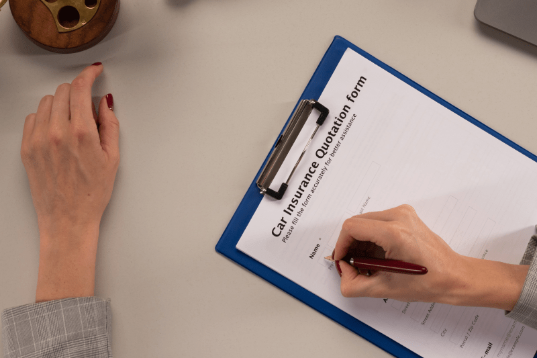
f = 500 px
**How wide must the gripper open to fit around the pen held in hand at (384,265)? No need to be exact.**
Approximately 1cm

